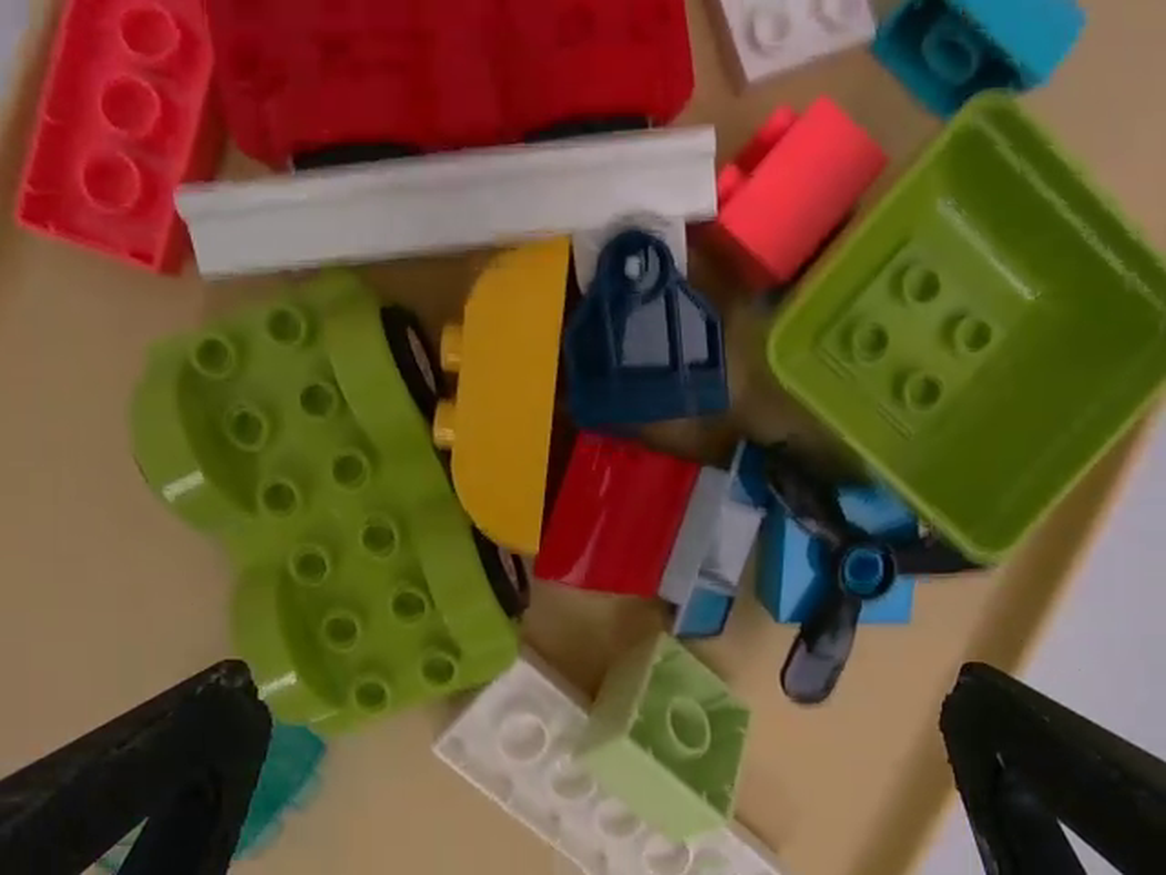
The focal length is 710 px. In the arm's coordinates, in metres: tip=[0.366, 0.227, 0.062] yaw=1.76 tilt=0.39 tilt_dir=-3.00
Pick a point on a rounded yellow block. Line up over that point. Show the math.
Rounded yellow block: at (511, 394)
Going straight down, the gripper lands at: (596, 586)
Gap right in the image: about -0.018 m
Gap up in the image: about 0.041 m
Image right, in the arm's axes = (cos(yaw), sin(yaw)) = (cos(1.76), sin(1.76)) = (-0.188, 0.982)
Image up, in the arm's axes = (-sin(yaw), cos(yaw)) = (-0.982, -0.188)
Move = gap right * image right + gap up * image up = -0.018 * (-0.188, 0.982) + 0.041 * (-0.982, -0.188) = (-0.037, -0.025) m
New position = tip + move = (0.366, 0.227) + (-0.037, -0.025) = (0.329, 0.202) m
Distance to move = sqrt((-0.037)^2 + (-0.025)^2) = 0.045 m
Lined up before moving (within 0.02 m)? 0.045 >= 0.02, so no
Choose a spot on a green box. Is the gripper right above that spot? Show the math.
Green box: at (966, 319)
Going straight down, the gripper lands at: (596, 586)
Gap right in the image: about 0.082 m
Gap up in the image: about 0.057 m
Image right, in the arm's axes = (cos(yaw), sin(yaw)) = (cos(1.76), sin(1.76)) = (-0.188, 0.982)
Image up, in the arm's axes = (-sin(yaw), cos(yaw)) = (-0.982, -0.188)
Move = gap right * image right + gap up * image up = 0.082 * (-0.188, 0.982) + 0.057 * (-0.982, -0.188) = (-0.071, 0.070) m
New position = tip + move = (0.366, 0.227) + (-0.071, 0.070) = (0.295, 0.297) m
Distance to move = sqrt((-0.071)^2 + 0.070^2) = 0.100 m
Lined up (within 0.02 m)? 0.100 >= 0.02, so no
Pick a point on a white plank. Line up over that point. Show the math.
White plank: at (447, 195)
Going straight down, the gripper lands at: (596, 586)
Gap right in the image: about -0.028 m
Gap up in the image: about 0.079 m
Image right, in the arm's axes = (cos(yaw), sin(yaw)) = (cos(1.76), sin(1.76)) = (-0.188, 0.982)
Image up, in the arm's axes = (-sin(yaw), cos(yaw)) = (-0.982, -0.188)
Move = gap right * image right + gap up * image up = -0.028 * (-0.188, 0.982) + 0.079 * (-0.982, -0.188) = (-0.072, -0.042) m
New position = tip + move = (0.366, 0.227) + (-0.072, -0.042) = (0.294, 0.185) m
Distance to move = sqrt((-0.072)^2 + (-0.042)^2) = 0.083 m
Lined up before moving (within 0.02 m)? 0.083 >= 0.02, so no
